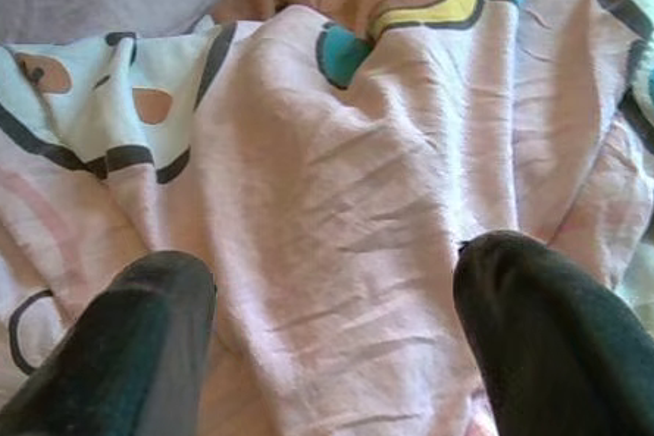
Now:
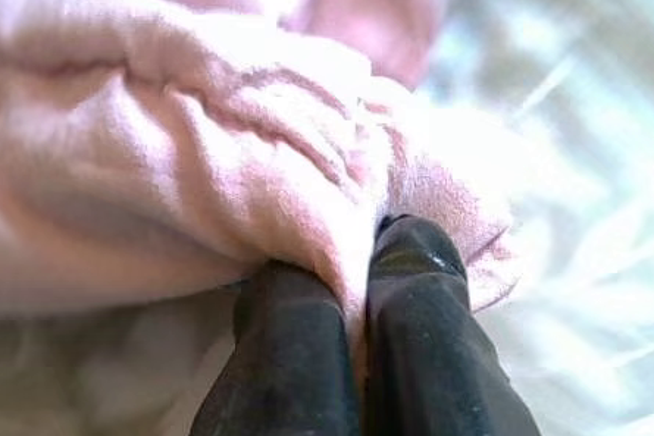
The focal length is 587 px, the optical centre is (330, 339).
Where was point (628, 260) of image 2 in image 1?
out of view
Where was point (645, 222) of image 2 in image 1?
out of view
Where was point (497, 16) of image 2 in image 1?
out of view
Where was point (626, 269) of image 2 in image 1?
out of view
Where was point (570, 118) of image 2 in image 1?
out of view
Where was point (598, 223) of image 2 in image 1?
out of view
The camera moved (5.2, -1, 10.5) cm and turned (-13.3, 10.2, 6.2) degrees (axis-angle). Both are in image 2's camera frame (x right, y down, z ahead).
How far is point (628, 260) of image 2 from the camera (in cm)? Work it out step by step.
Match in image 1: out of view, so can't triangulate
Estimated depth ≈ 18.8 cm
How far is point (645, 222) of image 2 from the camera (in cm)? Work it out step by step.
Match in image 1: out of view, so can't triangulate
Estimated depth ≈ 19.3 cm
